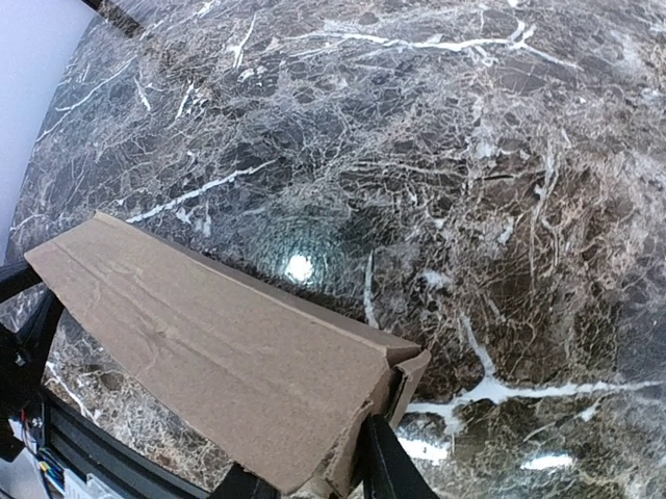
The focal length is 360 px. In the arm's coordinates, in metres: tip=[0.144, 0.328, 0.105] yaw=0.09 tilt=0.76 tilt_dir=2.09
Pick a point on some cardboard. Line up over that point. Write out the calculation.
Cardboard: pixel (276, 376)
Spot straight below the gripper: (324, 431)
Error right in the image ≈ -0.008 m
Error up in the image ≈ 0.018 m
Image right, in the arm's axes = (cos(yaw), sin(yaw)) = (cos(0.09), sin(0.09)) = (0.996, 0.090)
Image up, in the arm's axes = (-sin(yaw), cos(yaw)) = (-0.090, 0.996)
Move = error right × image right + error up × image up = -0.008 × (0.996, 0.090) + 0.018 × (-0.090, 0.996) = (-0.010, 0.017) m
New position = tip + move = (0.144, 0.328) + (-0.010, 0.017) = (0.134, 0.345) m
Distance to move = √((-0.010)² + 0.017²) = 0.01972 m
Lined up already (within 0.02 m)? 0.01972 < 0.02, so yes
